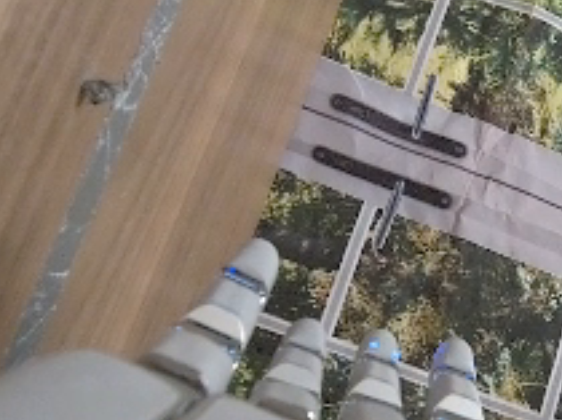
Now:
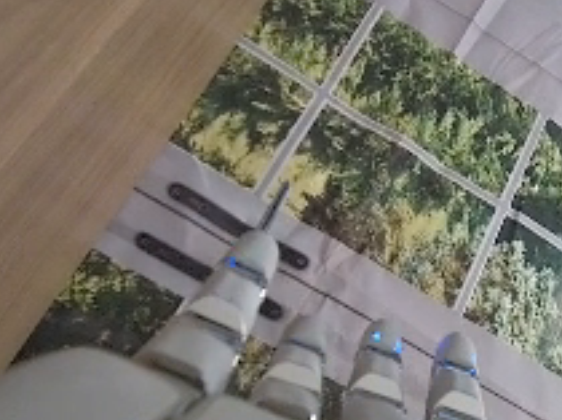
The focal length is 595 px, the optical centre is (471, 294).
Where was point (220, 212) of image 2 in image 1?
[379, 115]
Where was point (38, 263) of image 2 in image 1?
[247, 188]
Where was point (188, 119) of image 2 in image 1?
[334, 30]
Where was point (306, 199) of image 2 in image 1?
[453, 88]
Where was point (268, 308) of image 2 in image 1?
[439, 198]
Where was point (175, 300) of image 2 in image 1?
[356, 204]
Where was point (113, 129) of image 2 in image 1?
[289, 46]
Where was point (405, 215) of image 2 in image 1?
[548, 87]
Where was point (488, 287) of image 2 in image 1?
out of view
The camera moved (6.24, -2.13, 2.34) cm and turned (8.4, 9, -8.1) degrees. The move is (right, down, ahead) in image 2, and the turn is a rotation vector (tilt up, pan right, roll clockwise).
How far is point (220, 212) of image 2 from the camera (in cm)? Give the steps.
In image 1: (379, 115)
Lens distortion: small, but non-square pixels can throw off triangulation
Estimated depth ≈ 49.9 cm
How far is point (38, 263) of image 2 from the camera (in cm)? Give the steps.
In image 1: (247, 188)
Lens distortion: small, but non-square pixels can throw off triangulation
Estimated depth ≈ 39.2 cm
